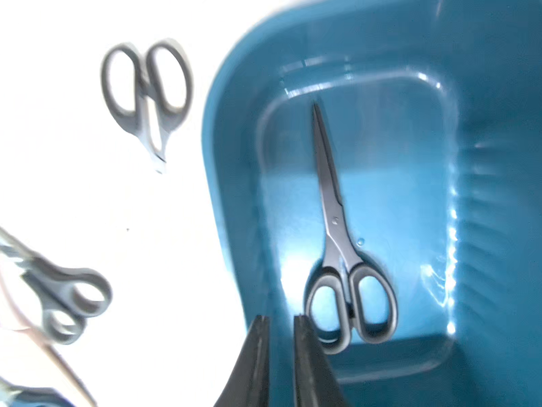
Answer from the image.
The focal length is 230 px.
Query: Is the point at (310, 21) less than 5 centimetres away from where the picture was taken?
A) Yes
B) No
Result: B
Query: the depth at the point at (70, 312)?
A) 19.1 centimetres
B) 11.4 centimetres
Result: A
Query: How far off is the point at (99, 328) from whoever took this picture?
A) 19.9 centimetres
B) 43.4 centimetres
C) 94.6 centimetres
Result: A
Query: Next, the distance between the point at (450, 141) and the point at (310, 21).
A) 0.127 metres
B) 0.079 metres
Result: A
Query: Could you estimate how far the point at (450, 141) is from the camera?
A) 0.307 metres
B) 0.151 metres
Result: B
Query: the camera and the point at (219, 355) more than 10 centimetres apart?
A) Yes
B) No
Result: A
